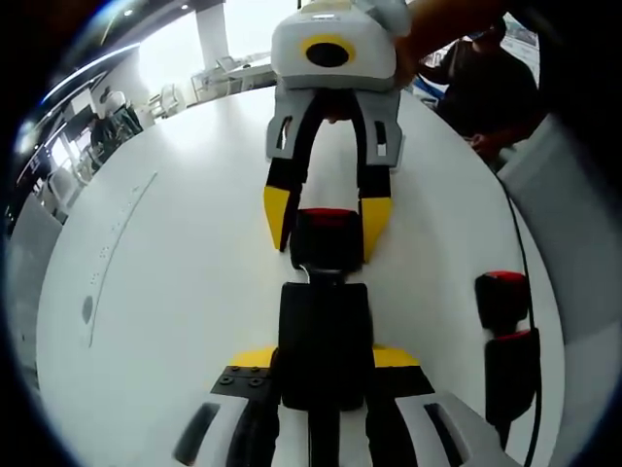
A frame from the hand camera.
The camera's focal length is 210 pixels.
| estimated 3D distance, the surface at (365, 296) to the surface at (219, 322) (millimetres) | 106 |
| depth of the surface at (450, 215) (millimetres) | 183 |
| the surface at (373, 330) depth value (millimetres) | 130 |
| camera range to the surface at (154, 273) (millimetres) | 152 |
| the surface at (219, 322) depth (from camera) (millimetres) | 133 |
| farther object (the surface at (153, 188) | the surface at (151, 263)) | surface at (153, 188) |
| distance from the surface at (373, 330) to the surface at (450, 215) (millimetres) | 145 |
